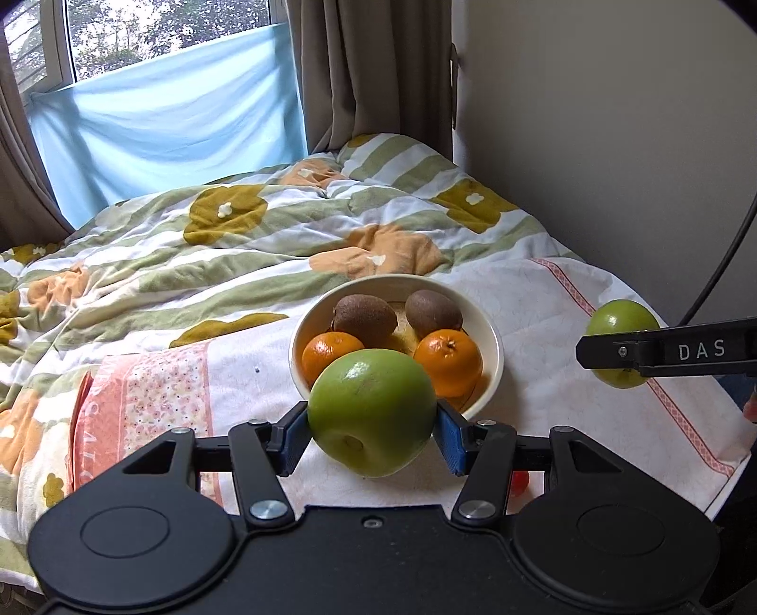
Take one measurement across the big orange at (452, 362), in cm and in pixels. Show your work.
True span: about 6.0 cm
Endpoints: (433, 332), (470, 391)
Span in the image = sqrt((470 - 433)^2 + (391 - 332)^2) = 70 px
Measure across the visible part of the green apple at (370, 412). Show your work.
True span: about 5.1 cm
Endpoints: (339, 461), (407, 355)
Span in the image = sqrt((407 - 339)^2 + (461 - 355)^2) = 126 px
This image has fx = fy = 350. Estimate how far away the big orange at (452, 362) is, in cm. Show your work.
Distance from the camera = focal length * true span / span in the image = 350 * 6.0 / 70 = 30.0 cm
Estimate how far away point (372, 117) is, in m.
1.102
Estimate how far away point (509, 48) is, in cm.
82.9
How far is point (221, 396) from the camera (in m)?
0.332
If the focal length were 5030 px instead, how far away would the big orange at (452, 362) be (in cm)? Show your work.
Distance from the camera = focal length * true span / span in the image = 5030 * 6.0 / 70 = 431.1 cm
